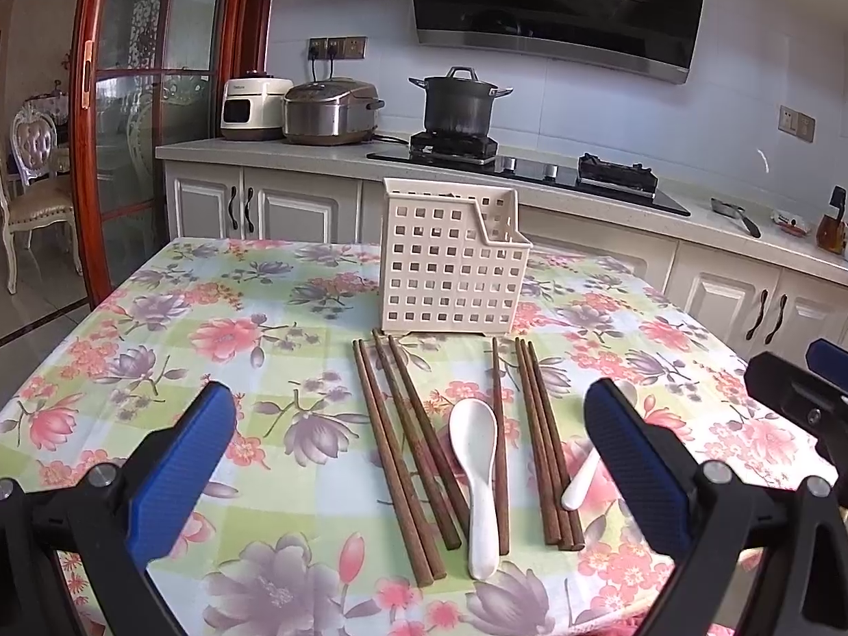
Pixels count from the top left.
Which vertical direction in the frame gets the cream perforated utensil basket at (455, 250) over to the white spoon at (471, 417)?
down

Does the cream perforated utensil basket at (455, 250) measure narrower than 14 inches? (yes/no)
yes

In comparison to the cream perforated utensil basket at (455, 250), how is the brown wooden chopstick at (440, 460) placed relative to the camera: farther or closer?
closer

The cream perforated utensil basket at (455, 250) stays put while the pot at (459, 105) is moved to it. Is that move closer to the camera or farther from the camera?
closer

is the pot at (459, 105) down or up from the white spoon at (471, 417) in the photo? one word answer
up

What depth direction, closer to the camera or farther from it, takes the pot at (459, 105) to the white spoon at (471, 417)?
closer

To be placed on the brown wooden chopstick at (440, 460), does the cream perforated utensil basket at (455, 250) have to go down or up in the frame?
down

